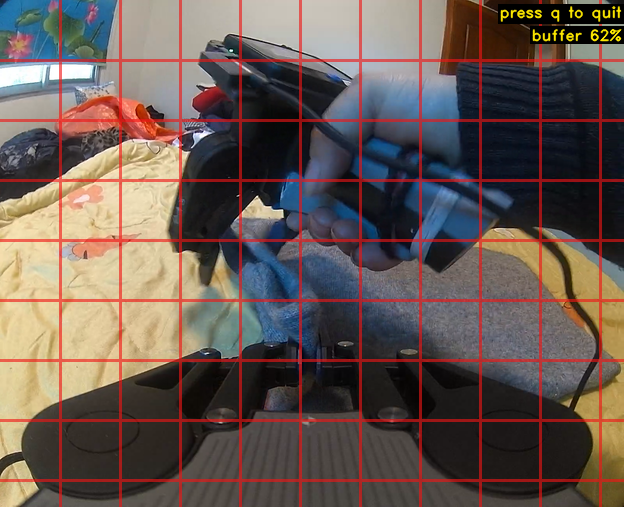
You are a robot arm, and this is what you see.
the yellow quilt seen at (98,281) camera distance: 0.221 m.
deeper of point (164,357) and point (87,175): Point (87,175).
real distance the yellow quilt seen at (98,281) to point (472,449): 0.290 m.
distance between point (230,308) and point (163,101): 2.797 m.
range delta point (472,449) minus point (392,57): -1.786 m.
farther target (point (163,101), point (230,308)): Point (163,101).
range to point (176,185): 0.456 m.
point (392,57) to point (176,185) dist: 2.188 m.
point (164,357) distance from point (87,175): 0.489 m.
